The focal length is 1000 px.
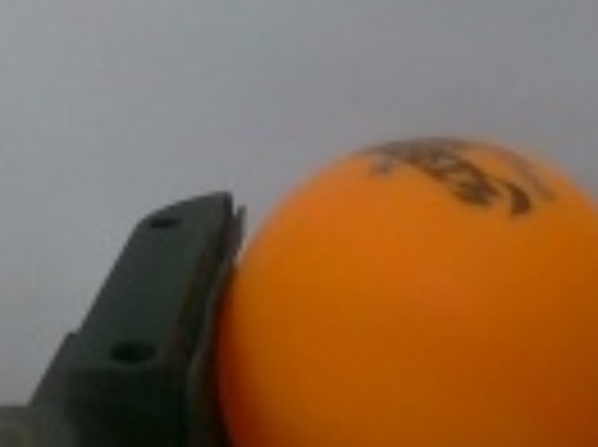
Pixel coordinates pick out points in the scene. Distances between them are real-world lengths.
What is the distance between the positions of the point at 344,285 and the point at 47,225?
6.3cm

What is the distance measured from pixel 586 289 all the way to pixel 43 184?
77 millimetres

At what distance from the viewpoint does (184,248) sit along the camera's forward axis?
87mm

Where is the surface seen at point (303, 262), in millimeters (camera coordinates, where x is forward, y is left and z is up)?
(76, 0, -3)

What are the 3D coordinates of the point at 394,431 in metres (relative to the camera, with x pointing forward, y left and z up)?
(0.071, -0.007, -0.015)

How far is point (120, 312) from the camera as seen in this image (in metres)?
0.079

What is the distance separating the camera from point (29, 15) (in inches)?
5.66

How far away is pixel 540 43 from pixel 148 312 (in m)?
0.074

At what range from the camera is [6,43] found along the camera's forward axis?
0.464 ft

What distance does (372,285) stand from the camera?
0.071 meters

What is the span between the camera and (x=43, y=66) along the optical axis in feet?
0.455

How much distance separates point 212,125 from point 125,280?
1.95 inches

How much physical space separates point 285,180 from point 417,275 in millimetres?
55

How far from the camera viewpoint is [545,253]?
73 millimetres

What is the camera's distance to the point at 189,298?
80 millimetres

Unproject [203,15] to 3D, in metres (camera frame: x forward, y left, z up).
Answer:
(0.139, 0.013, 0.029)

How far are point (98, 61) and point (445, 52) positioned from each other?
1.87 inches

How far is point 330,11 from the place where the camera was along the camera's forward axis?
0.449 feet
